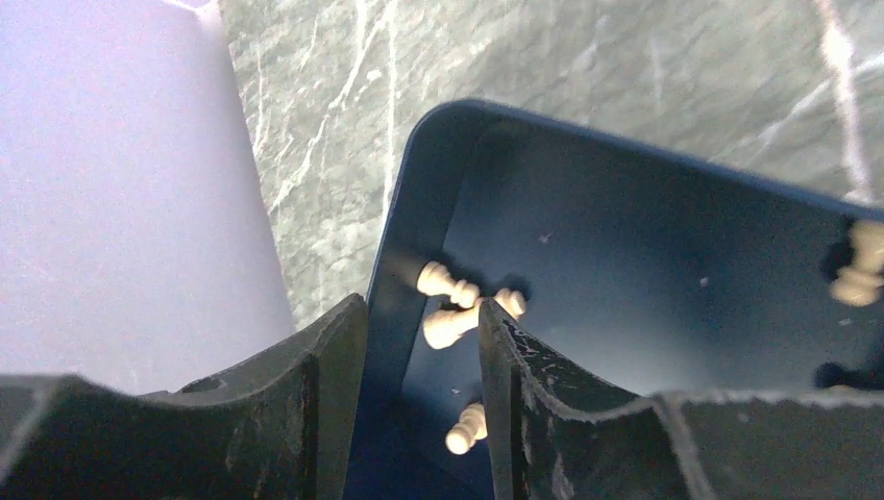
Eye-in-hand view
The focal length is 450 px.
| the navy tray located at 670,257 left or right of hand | right |
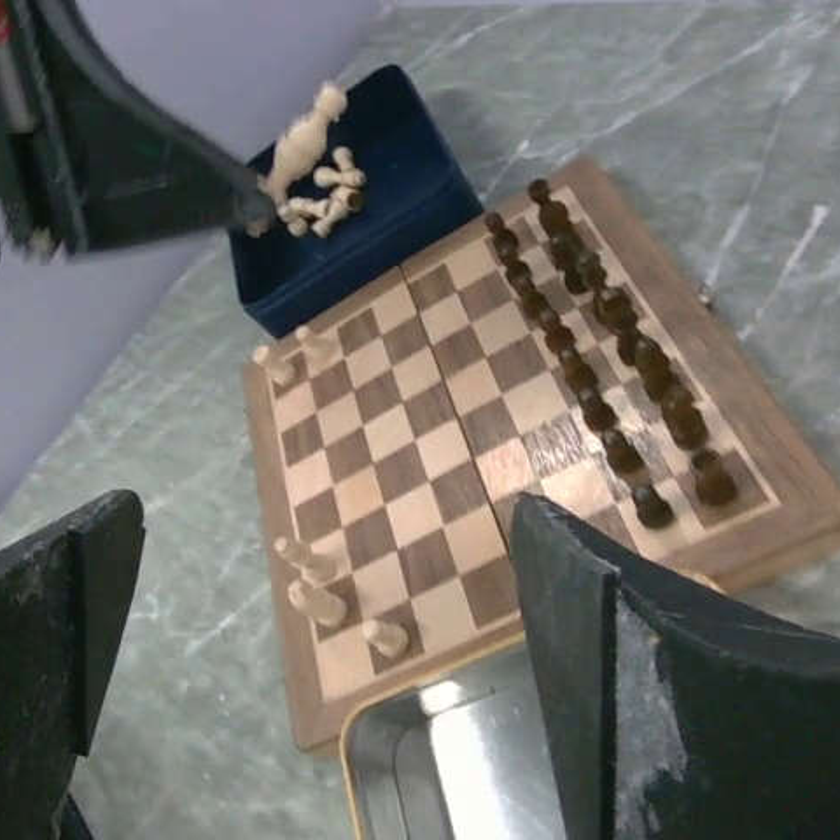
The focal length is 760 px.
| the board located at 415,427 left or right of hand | right |
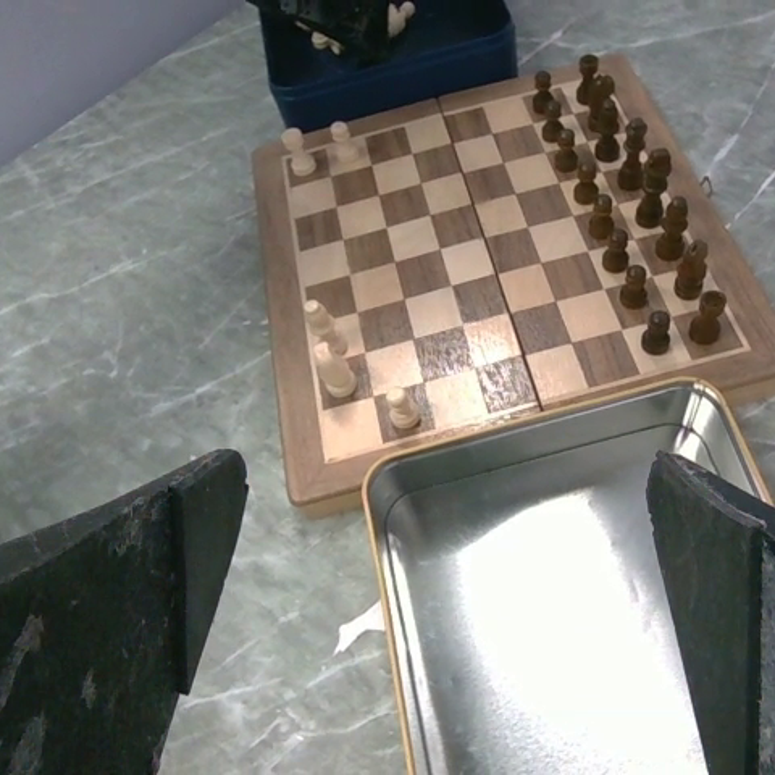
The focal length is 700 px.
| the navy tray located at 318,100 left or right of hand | left |
